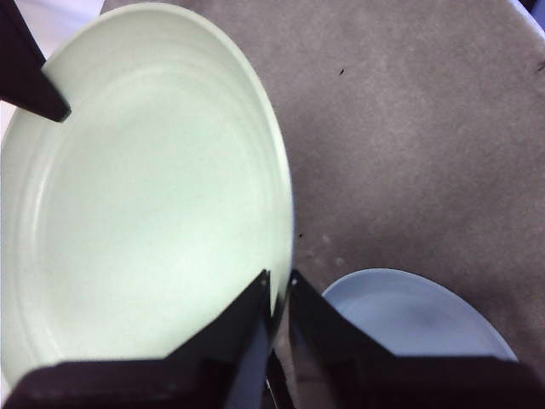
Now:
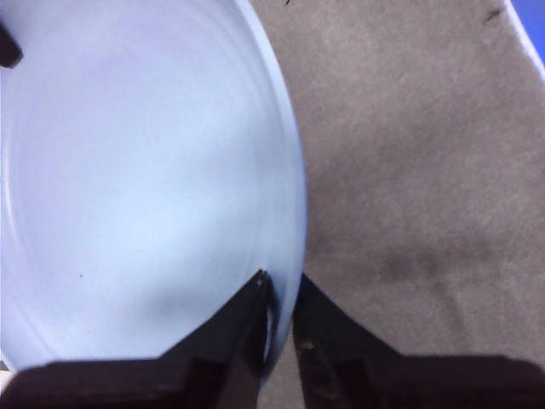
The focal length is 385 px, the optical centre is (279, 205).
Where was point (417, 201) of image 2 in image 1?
[489, 247]
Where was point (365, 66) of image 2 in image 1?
[421, 122]
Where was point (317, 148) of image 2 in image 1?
[379, 200]
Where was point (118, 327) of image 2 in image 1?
hidden
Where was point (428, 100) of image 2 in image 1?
[488, 148]
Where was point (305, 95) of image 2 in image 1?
[363, 151]
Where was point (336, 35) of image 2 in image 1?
[390, 96]
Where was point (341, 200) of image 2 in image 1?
[407, 250]
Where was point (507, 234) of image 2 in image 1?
out of view
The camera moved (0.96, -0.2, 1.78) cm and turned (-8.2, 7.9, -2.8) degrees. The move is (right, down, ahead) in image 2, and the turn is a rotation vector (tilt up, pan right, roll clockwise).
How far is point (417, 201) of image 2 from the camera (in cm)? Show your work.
Match in image 1: (489, 247)
Lens distortion: small
Without the rotation = (489, 247) rotated by (8.2, -7.9, 2.8) degrees = (423, 199)
Shift in x = 423 - 417 = 6 px, too small to triangulate
Depth by eye ≈ 27.2 cm
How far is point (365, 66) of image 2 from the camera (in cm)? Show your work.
Match in image 1: (421, 122)
Lens distortion: small
Without the rotation = (421, 122) rotated by (8.2, -7.9, 2.8) degrees = (373, 73)
Shift in x = 373 - 365 = 8 px, too small to triangulate
Depth by eye ≈ 28.3 cm
